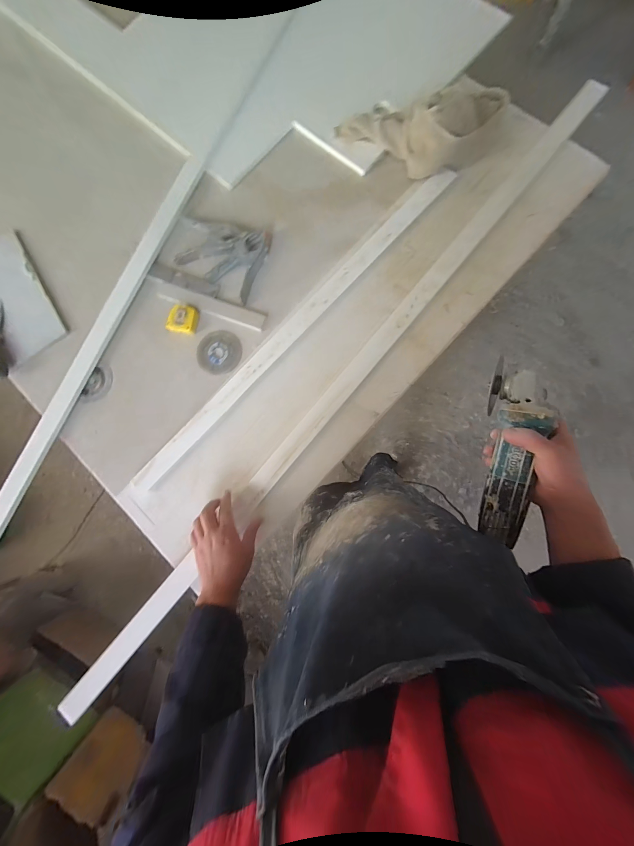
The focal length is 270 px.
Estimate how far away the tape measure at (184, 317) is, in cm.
56.5
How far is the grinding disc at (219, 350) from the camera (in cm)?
56.8
